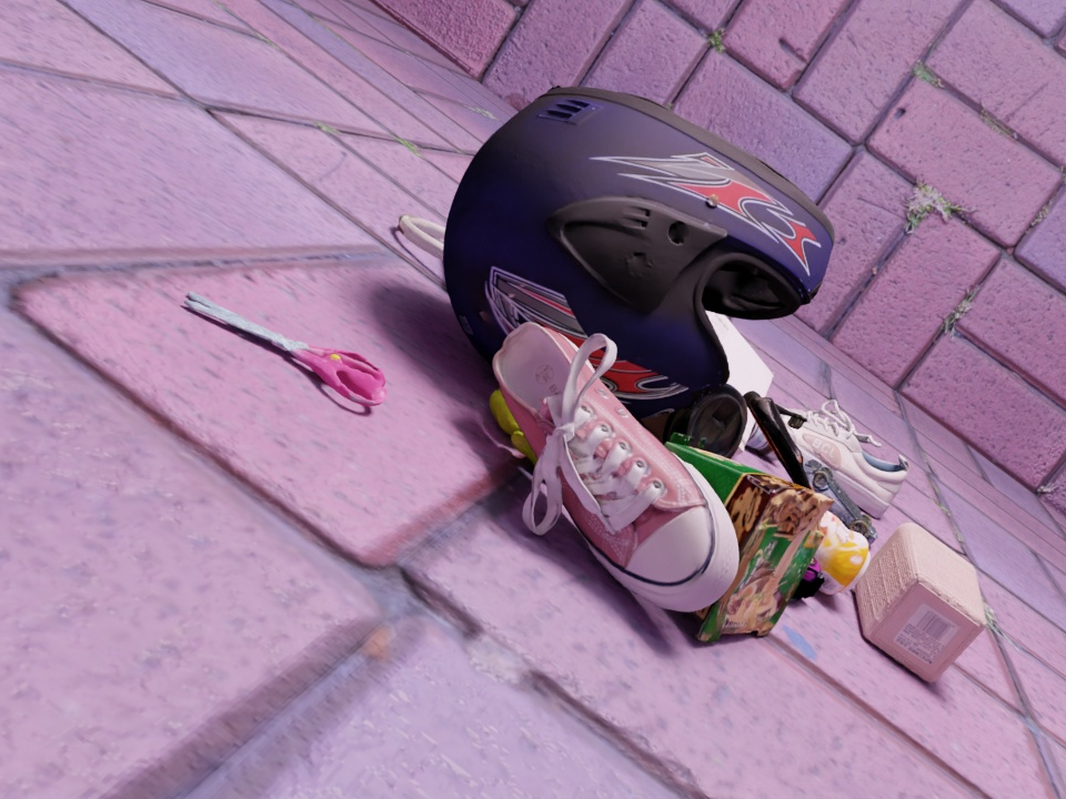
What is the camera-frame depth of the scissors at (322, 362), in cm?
64.7
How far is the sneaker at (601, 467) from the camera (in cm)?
65.9
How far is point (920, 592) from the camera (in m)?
0.871
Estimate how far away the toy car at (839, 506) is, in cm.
116.9
